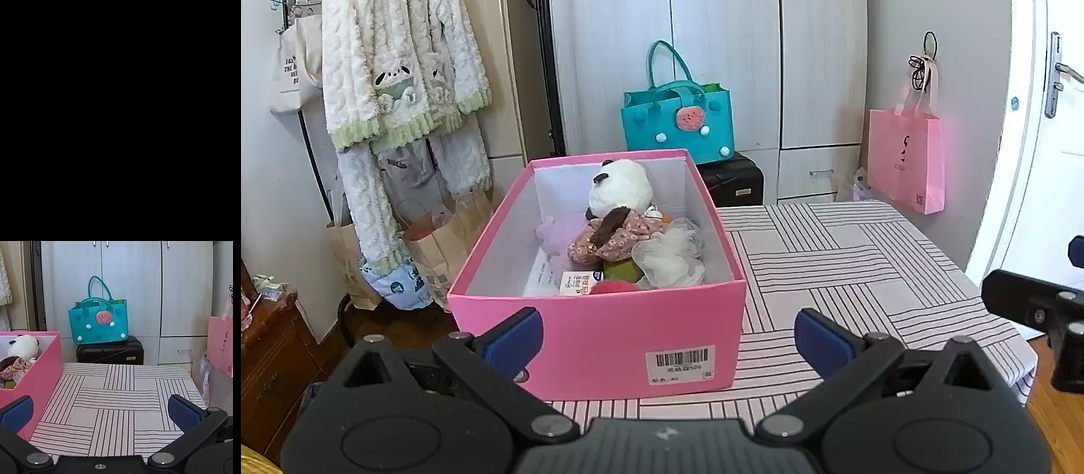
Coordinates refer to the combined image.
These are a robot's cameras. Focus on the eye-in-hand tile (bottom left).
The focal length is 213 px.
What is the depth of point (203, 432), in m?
0.07
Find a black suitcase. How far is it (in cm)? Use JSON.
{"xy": [110, 352], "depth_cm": 108.6}
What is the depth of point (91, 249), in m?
1.11
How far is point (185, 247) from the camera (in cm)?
108.3
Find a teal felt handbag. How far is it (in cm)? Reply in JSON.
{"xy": [98, 323], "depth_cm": 107.9}
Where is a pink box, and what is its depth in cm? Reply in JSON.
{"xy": [34, 374], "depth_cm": 35.8}
